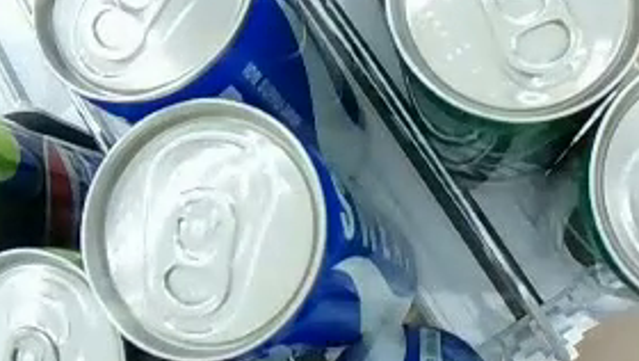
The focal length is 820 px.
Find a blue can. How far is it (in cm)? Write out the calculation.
Location: (224, 243)
Endpoints: (228, 100), (261, 352)
Span in pixels = sqrt((261 - 228)**2 + (352 - 100)**2) = 254 px
Physical span ~ 4.9 cm
Distance from the camera = focal length * physical span / span in pixels = 820 * 4.9 / 254 = 15.8 cm
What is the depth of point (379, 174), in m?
0.294
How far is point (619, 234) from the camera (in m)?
0.150
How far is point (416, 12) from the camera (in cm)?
15.5
